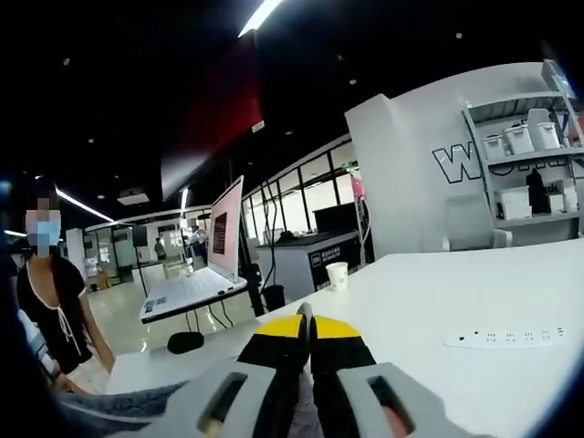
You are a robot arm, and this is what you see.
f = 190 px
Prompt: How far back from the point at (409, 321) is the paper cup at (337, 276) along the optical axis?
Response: 27 centimeters

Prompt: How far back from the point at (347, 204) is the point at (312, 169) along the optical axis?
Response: 98 centimeters

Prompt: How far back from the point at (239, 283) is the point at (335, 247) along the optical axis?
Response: 194 centimeters

